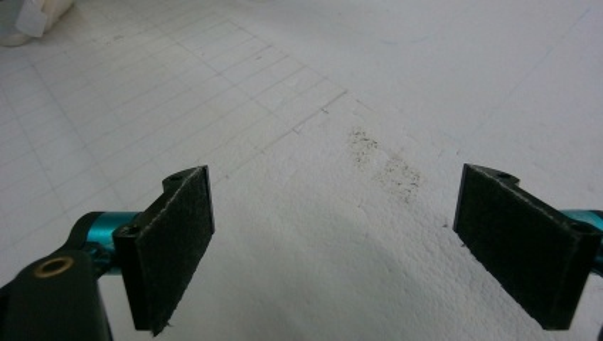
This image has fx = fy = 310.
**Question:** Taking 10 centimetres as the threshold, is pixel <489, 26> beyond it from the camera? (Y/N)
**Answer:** Y

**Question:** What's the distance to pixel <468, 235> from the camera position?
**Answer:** I'd estimate 9.5 centimetres.

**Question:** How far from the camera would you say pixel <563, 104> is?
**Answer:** 18.3 centimetres, roughly.

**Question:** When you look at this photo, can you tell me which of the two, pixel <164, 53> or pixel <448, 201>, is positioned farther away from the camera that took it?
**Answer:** Pixel <164, 53> is the more distant one.

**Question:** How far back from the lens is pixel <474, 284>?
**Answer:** 12.4 centimetres or so.

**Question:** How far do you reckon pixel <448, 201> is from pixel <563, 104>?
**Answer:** That's roughly 10.8 centimetres.

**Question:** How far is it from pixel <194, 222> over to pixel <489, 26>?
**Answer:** Approximately 26.5 centimetres.

